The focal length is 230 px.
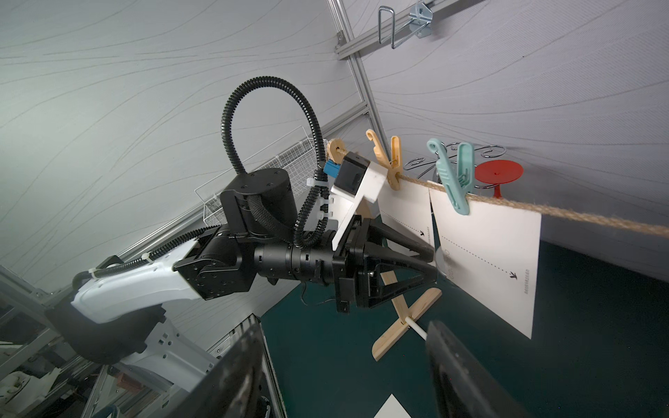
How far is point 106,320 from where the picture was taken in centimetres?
32.2

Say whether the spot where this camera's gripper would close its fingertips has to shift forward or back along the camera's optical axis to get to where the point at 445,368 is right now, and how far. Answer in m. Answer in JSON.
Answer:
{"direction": "back", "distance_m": 0.023}

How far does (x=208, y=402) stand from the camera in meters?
0.066

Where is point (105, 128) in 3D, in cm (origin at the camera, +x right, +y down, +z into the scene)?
(-53.5, -16.0, 53.0)

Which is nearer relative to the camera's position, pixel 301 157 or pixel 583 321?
pixel 583 321

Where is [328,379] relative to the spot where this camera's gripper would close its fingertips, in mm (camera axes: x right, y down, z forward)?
(-34, 342, 467)

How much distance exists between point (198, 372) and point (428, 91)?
0.792 m

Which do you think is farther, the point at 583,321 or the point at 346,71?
the point at 346,71

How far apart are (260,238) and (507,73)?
0.548 meters

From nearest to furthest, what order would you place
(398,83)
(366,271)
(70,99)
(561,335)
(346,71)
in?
1. (366,271)
2. (561,335)
3. (70,99)
4. (398,83)
5. (346,71)

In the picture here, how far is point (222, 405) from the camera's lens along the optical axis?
7.3 centimetres

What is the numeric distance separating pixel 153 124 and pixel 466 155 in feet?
2.271

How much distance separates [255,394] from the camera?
90mm

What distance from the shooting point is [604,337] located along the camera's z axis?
432mm

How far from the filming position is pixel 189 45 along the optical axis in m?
0.576

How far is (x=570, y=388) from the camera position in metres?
0.398

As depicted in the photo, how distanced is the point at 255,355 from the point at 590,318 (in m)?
0.657

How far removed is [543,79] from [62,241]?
1.059 meters

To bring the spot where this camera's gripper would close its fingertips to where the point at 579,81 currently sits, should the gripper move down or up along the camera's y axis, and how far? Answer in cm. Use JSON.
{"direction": "up", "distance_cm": 24.4}

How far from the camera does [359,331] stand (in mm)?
625

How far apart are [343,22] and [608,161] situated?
718mm

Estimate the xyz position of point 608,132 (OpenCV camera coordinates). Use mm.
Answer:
(460, -116, 405)

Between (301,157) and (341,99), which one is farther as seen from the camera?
(341,99)

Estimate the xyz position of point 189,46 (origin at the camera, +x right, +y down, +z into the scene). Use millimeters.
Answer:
(-376, -363, 578)

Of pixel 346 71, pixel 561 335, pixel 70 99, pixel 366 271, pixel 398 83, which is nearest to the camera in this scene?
pixel 366 271

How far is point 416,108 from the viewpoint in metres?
0.705

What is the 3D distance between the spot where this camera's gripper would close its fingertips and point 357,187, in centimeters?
16.6
